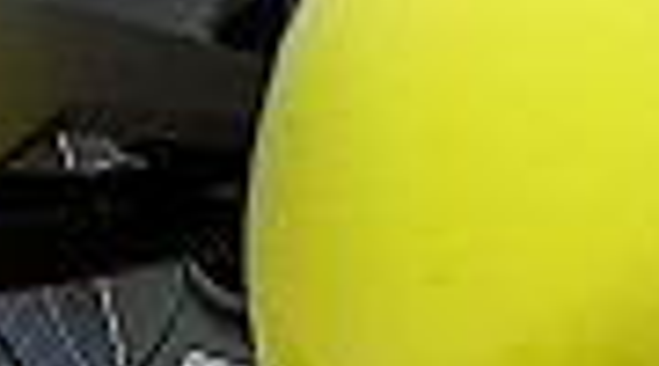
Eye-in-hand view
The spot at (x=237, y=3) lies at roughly 0.48 meters from the camera.
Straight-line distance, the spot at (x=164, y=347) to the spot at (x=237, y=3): 0.26 meters.
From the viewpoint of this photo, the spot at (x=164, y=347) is 0.49 meters away.
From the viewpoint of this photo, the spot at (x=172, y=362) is 0.49 meters away.
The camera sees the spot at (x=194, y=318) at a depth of 0.48 meters.
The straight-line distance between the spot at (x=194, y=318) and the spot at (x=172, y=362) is 0.04 meters.
